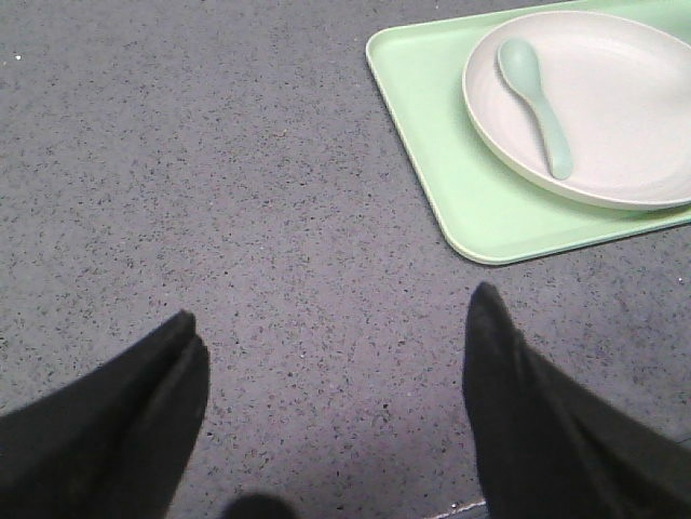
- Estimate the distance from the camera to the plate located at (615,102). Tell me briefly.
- 46.0 cm from the camera.
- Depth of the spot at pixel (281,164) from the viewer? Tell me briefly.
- 41.8 cm from the camera.
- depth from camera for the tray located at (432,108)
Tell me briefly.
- Roughly 45.5 cm from the viewpoint.
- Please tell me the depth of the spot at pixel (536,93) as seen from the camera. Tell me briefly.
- 44.7 cm.
